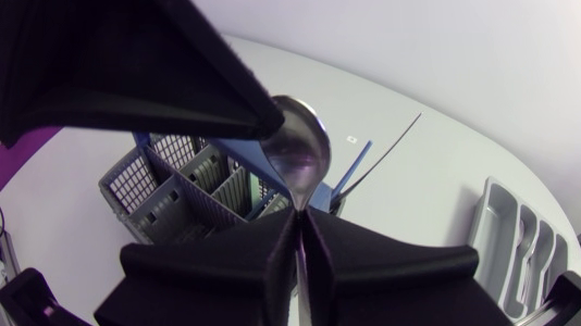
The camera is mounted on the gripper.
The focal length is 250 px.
farther from camera: the surface at (x=108, y=146) or the surface at (x=471, y=237)? Reply in plain English. Given the surface at (x=108, y=146) and the surface at (x=471, y=237), the farther one from the lens is the surface at (x=108, y=146).
Guess how far the surface at (x=366, y=116) is from the lens. Answer in m. Reply in plain English. The image puts the surface at (x=366, y=116) at a depth of 0.515 m.
how far is it the surface at (x=115, y=218) to the surface at (x=108, y=146)
Answer in m. Reply in plain English. Going straight from the surface at (x=115, y=218) to the surface at (x=108, y=146) covers 0.175 m.
What depth would a depth sensor at the camera report for the surface at (x=425, y=166) in m? Reply in plain English. The surface at (x=425, y=166) has a depth from the camera of 0.429 m.
At what distance from the camera does the surface at (x=396, y=101) appear in m? Reply in plain English. The estimated depth of the surface at (x=396, y=101) from the camera is 0.574 m.
Let me check the distance from the surface at (x=471, y=237) to the surface at (x=205, y=218). Answer in m. Reply in plain English. From the surface at (x=471, y=237) to the surface at (x=205, y=218) it is 0.379 m.
Quick sanity check: the surface at (x=115, y=218) more than 0.1 m out from the camera? Yes
What is the distance between the camera and the surface at (x=205, y=218) in m? Reply in plain English. Looking through the camera, the surface at (x=205, y=218) is about 0.276 m away.
